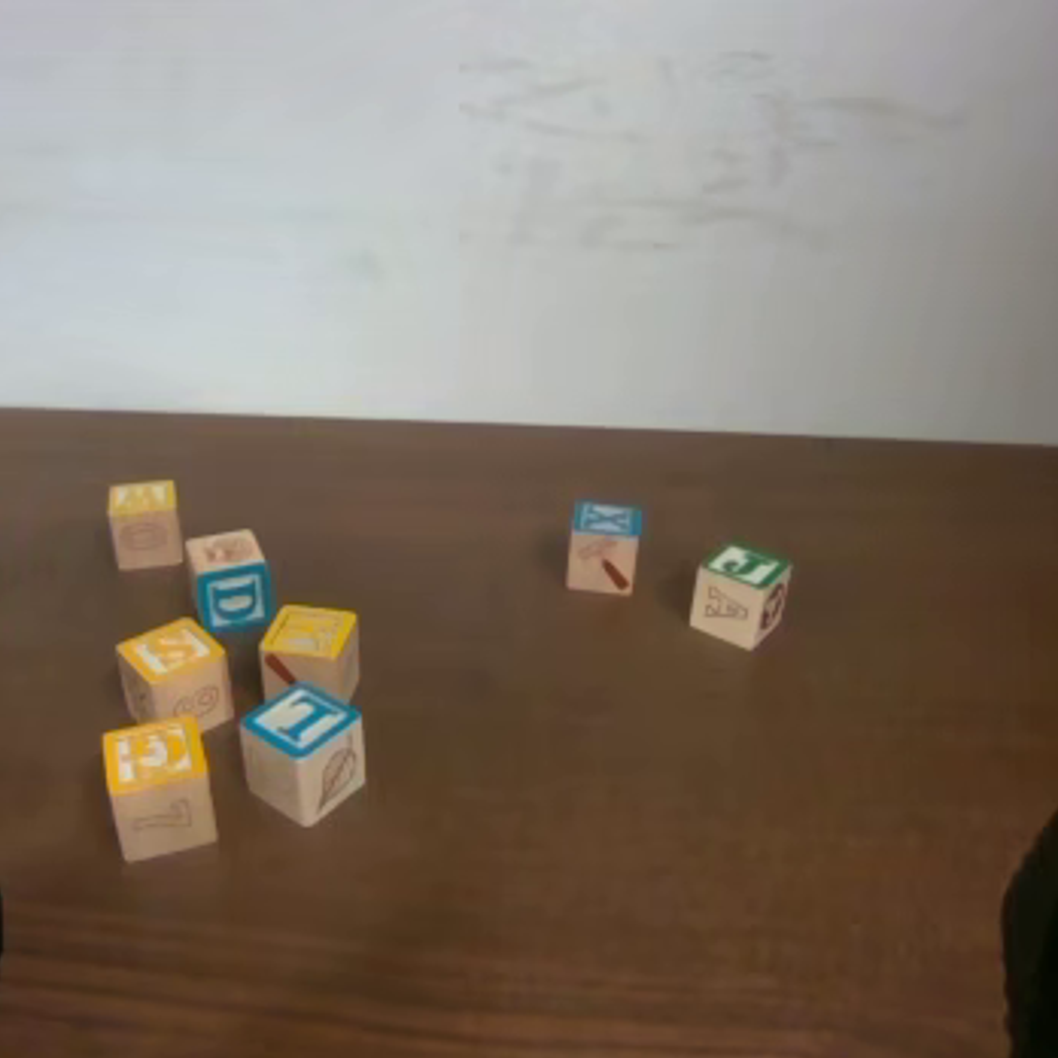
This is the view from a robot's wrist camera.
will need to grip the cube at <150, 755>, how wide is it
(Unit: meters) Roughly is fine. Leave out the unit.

0.03

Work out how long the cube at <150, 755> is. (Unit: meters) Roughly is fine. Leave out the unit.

0.04

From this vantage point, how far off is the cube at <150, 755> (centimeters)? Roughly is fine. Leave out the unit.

31

